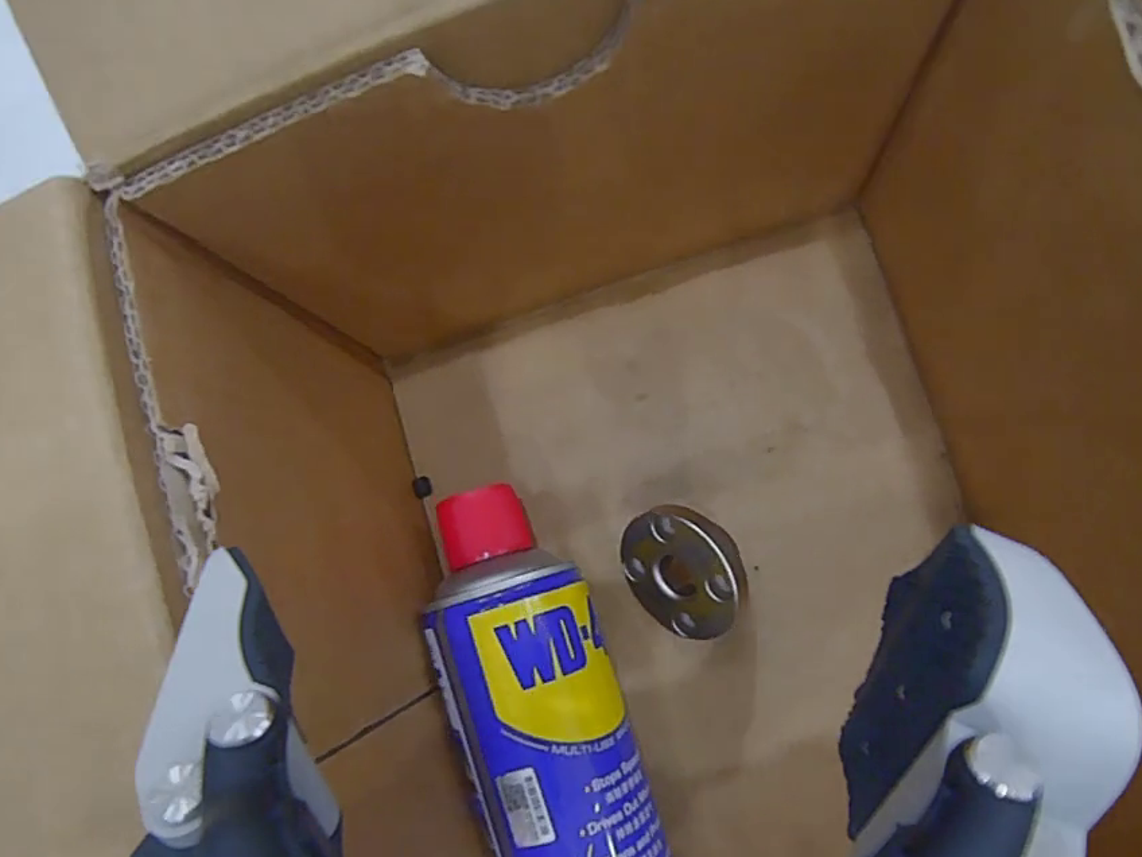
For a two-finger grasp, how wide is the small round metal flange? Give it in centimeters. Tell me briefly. roughly 5.4cm
